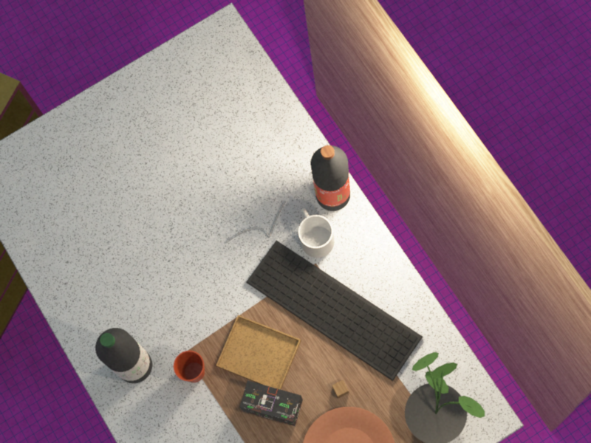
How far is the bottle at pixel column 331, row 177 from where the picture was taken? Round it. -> 2.8m.
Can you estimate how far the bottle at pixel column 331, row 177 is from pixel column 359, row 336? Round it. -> 0.4m.
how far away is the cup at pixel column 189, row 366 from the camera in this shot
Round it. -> 3.0m.
